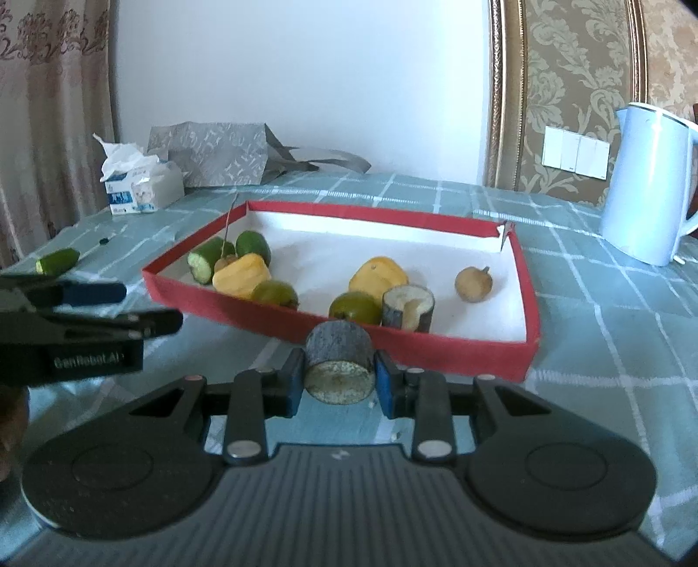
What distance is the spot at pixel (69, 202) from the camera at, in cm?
84.4 cm.

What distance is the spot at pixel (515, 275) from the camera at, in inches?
10.2 in.

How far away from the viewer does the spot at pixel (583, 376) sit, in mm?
179 mm.

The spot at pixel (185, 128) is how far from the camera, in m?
0.558 m.

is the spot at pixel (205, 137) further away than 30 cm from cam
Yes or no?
Yes.

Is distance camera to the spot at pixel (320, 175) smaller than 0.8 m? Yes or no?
Yes.

